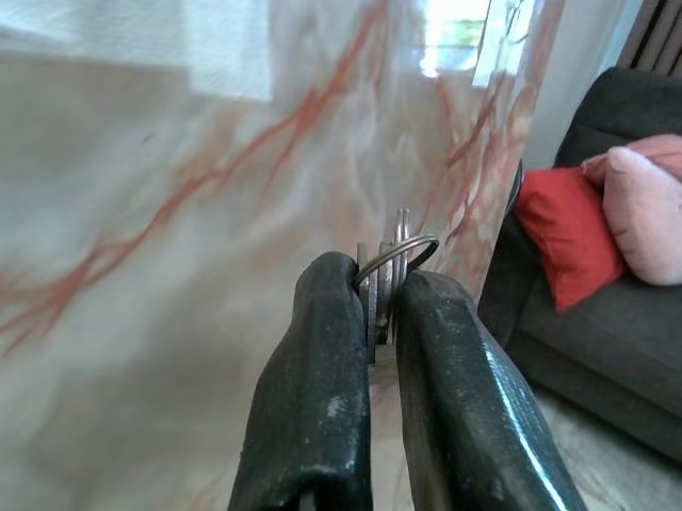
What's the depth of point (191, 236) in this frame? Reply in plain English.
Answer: Looks like 0.137 m.
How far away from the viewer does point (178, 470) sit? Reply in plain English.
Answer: Somewhere near 0.167 m.
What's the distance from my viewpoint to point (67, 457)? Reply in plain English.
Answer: Depth: 0.123 m.
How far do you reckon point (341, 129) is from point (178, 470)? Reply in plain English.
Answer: 0.153 m or so.
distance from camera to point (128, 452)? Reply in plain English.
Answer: Somewhere near 0.142 m.
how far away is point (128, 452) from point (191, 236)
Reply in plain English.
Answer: Roughly 0.075 m in a straight line.
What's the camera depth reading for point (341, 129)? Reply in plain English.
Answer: That's 0.188 m.
